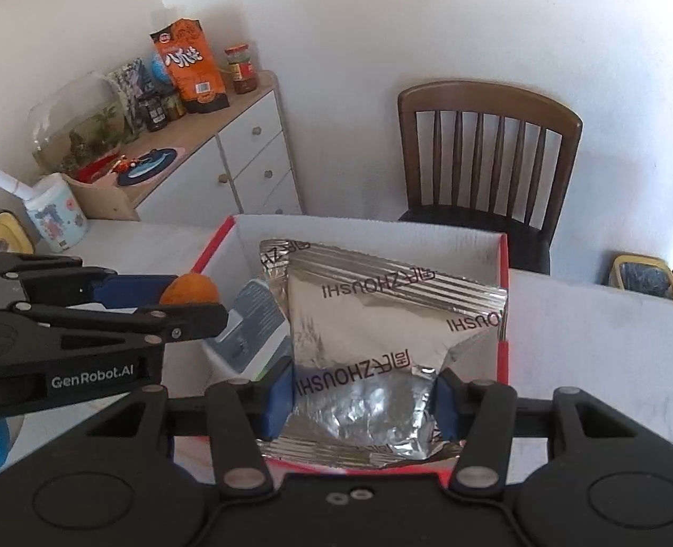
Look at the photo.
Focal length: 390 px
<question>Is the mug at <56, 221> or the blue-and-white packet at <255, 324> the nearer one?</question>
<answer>The blue-and-white packet</answer>
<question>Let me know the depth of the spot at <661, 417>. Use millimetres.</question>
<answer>Roughly 265 millimetres</answer>
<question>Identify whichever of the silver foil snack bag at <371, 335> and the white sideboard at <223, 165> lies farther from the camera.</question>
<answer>The white sideboard</answer>
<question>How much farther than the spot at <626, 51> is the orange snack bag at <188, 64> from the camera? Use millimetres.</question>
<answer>Roughly 219 millimetres</answer>
